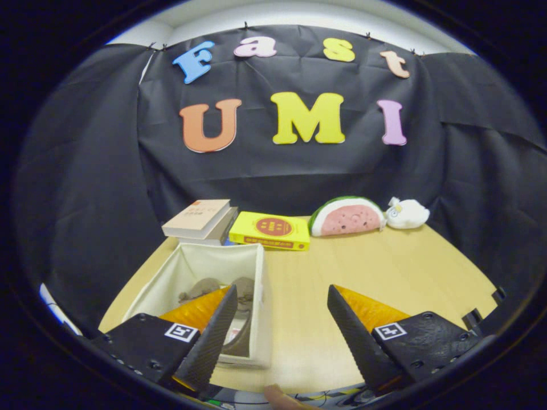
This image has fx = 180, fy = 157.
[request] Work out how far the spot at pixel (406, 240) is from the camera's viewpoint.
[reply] 58 cm
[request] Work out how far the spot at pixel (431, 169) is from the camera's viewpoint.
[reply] 80 cm
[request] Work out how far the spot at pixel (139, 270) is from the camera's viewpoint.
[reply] 44 cm
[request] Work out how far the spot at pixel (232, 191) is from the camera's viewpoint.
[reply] 93 cm
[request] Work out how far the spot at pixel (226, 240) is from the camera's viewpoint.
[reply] 59 cm
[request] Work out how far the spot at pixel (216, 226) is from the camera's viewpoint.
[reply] 61 cm
